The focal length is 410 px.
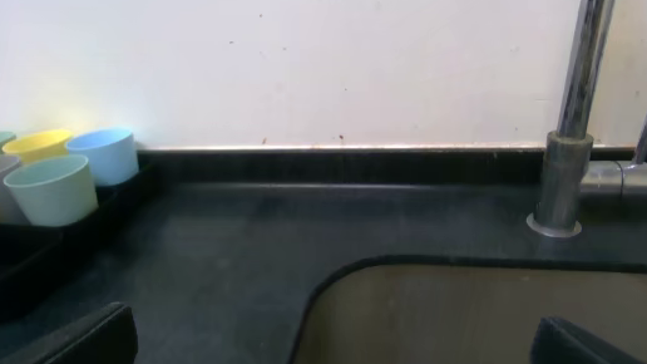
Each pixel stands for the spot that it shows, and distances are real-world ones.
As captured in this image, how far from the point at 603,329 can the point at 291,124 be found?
0.370 m

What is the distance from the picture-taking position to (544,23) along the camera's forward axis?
394 mm

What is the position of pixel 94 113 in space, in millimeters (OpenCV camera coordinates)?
(-296, -88, 543)

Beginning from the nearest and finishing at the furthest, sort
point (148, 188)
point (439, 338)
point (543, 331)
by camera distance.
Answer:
1. point (543, 331)
2. point (439, 338)
3. point (148, 188)

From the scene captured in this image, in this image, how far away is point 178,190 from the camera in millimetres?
536

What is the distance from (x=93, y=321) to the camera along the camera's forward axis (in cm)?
8.4

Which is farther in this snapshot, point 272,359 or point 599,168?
point 599,168

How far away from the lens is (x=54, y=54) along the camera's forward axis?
51.6 cm

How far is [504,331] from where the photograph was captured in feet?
1.081

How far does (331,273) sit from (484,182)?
0.713 ft

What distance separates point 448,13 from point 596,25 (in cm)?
14.1

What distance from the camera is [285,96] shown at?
48.0 cm

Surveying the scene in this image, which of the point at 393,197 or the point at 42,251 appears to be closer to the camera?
the point at 42,251

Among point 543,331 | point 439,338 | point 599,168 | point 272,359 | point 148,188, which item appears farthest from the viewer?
point 148,188

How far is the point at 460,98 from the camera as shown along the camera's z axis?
1.442 feet

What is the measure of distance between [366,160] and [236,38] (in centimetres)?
19.9

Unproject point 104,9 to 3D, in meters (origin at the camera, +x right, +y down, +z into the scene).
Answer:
(-0.248, -0.196, 0.477)

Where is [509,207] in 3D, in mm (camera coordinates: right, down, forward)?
(195, 27, 422)

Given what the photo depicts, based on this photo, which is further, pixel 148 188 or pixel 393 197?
pixel 148 188

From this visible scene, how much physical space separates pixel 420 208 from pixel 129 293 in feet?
0.963

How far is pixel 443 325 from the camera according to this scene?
0.329m

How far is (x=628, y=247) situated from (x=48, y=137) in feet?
2.166

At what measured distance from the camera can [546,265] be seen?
1.127 ft
